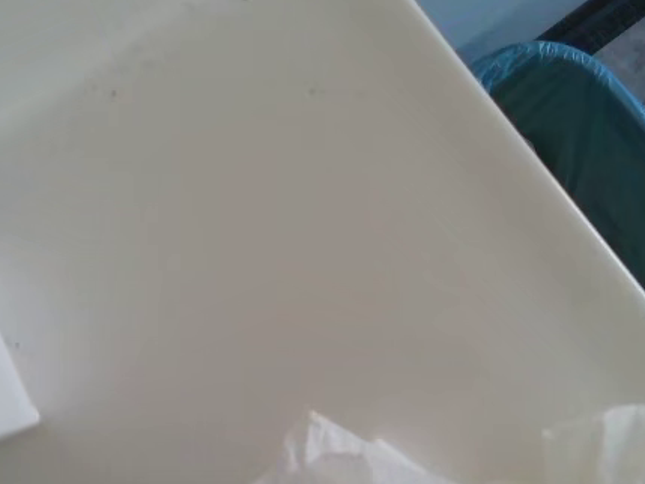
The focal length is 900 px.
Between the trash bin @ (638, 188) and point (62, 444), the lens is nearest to point (62, 444).
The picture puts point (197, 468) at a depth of 18 centimeters.
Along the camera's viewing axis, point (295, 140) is 20 centimeters out.
